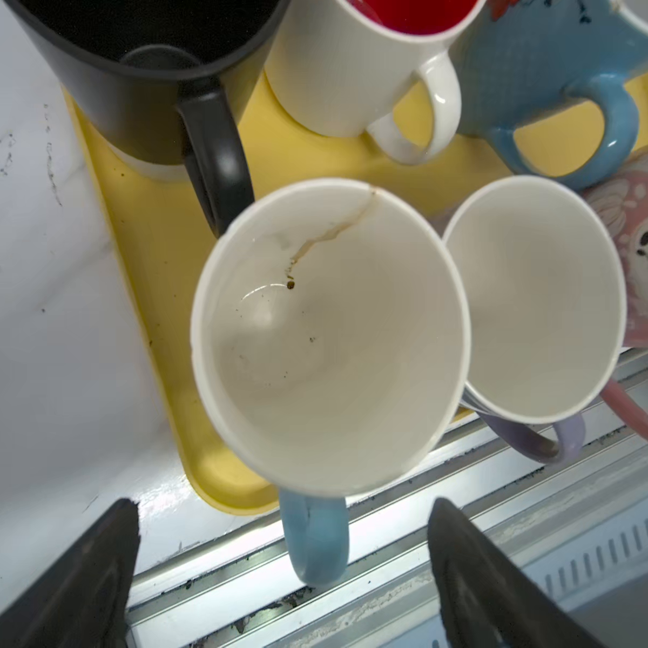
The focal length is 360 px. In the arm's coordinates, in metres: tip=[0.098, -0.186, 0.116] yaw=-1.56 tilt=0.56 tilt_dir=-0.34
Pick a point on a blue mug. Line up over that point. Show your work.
Blue mug: pixel (556, 55)
Where the gripper would land: (238, 427)
Gap right in the picture ~ 0.126 m
Gap up in the picture ~ 0.157 m
Picture right, in the arm's axes = (cos(yaw), sin(yaw)) = (cos(-1.56), sin(-1.56)) = (0.011, -1.000)
Picture up, in the arm's axes = (-sin(yaw), cos(yaw)) = (1.000, 0.011)
Move = gap right * picture right + gap up * picture up = 0.126 * (0.011, -1.000) + 0.157 * (1.000, 0.011) = (0.158, -0.124) m
Target = tip + move = (0.098, -0.186) + (0.158, -0.124) = (0.256, -0.310) m
Distance to move = sqrt(0.158**2 + (-0.124)**2) = 0.201 m
Lined up already (within 0.02 m)? 0.201 >= 0.02, so no
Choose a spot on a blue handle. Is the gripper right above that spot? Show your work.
Blue handle: pixel (317, 540)
Where the gripper would land: (238, 427)
Gap right in the picture ~ 0.014 m
Gap up in the picture ~ -0.010 m
Picture right, in the arm's axes = (cos(yaw), sin(yaw)) = (cos(-1.56), sin(-1.56)) = (0.011, -1.000)
Picture up, in the arm's axes = (-sin(yaw), cos(yaw)) = (1.000, 0.011)
Move = gap right * picture right + gap up * picture up = 0.014 * (0.011, -1.000) + (-0.010) * (1.000, 0.011) = (-0.010, -0.014) m
Target = tip + move = (0.098, -0.186) + (-0.010, -0.014) = (0.088, -0.200) m
Distance to move = sqrt((-0.010)**2 + (-0.014)**2) = 0.017 m
Lined up (within 0.02 m)? 0.017 < 0.02, so yes
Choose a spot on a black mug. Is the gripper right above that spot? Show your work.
Black mug: pixel (152, 79)
Where the gripper would land: (238, 427)
Gap right in the picture ~ -0.034 m
Gap up in the picture ~ 0.111 m
Picture right, in the arm's axes = (cos(yaw), sin(yaw)) = (cos(-1.56), sin(-1.56)) = (0.011, -1.000)
Picture up, in the arm's axes = (-sin(yaw), cos(yaw)) = (1.000, 0.011)
Move = gap right * picture right + gap up * picture up = -0.034 * (0.011, -1.000) + 0.111 * (1.000, 0.011) = (0.111, 0.035) m
Target = tip + move = (0.098, -0.186) + (0.111, 0.035) = (0.209, -0.151) m
Distance to move = sqrt(0.111**2 + 0.035**2) = 0.116 m
Lined up (within 0.02 m)? 0.116 >= 0.02, so no
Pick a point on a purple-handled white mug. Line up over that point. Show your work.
Purple-handled white mug: pixel (533, 303)
Where the gripper would land: (238, 427)
Gap right in the picture ~ 0.135 m
Gap up in the picture ~ 0.061 m
Picture right, in the arm's axes = (cos(yaw), sin(yaw)) = (cos(-1.56), sin(-1.56)) = (0.011, -1.000)
Picture up, in the arm's axes = (-sin(yaw), cos(yaw)) = (1.000, 0.011)
Move = gap right * picture right + gap up * picture up = 0.135 * (0.011, -1.000) + 0.061 * (1.000, 0.011) = (0.062, -0.134) m
Target = tip + move = (0.098, -0.186) + (0.062, -0.134) = (0.160, -0.320) m
Distance to move = sqrt(0.062**2 + (-0.134)**2) = 0.148 m
Lined up already (within 0.02 m)? 0.148 >= 0.02, so no
